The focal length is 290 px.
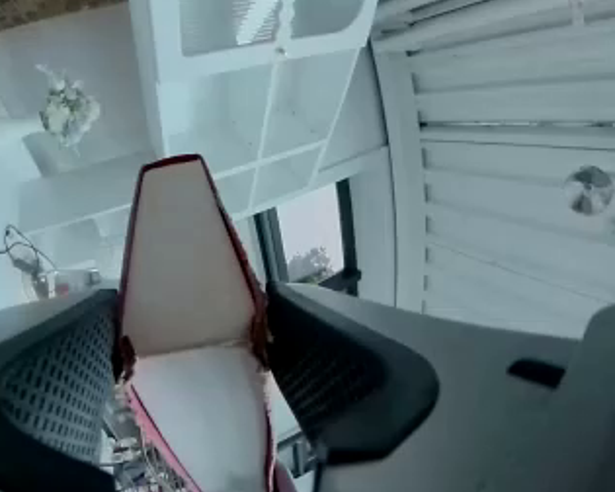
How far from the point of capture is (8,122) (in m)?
0.433

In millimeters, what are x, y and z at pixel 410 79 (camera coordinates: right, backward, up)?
(770, -1869, 1052)

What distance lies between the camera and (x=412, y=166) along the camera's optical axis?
213.0cm

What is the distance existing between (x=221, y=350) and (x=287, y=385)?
2.7 centimetres

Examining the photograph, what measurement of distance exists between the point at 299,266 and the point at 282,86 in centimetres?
163.8

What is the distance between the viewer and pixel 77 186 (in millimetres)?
776

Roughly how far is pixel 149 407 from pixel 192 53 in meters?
0.669

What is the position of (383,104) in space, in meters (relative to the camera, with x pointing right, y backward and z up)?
(0.551, -1.887, 0.887)

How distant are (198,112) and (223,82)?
15.0cm

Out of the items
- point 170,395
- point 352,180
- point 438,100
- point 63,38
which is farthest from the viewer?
point 352,180

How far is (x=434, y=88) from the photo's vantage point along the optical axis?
1.810m

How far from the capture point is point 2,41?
56.7cm

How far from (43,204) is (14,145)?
0.223 m

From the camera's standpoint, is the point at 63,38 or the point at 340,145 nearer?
the point at 63,38

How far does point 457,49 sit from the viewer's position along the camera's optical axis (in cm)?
153.3

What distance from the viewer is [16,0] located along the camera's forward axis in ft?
1.413

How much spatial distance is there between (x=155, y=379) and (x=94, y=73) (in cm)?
136.6

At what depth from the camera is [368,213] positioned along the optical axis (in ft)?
7.963

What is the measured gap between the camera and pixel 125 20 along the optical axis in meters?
0.854

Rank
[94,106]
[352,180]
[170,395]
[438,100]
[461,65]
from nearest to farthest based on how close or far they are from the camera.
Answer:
1. [170,395]
2. [94,106]
3. [461,65]
4. [438,100]
5. [352,180]

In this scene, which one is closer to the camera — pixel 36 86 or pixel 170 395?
pixel 170 395

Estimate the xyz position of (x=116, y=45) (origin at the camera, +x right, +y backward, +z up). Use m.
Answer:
(-0.784, -0.877, 0.842)

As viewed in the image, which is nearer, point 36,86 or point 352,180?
point 36,86
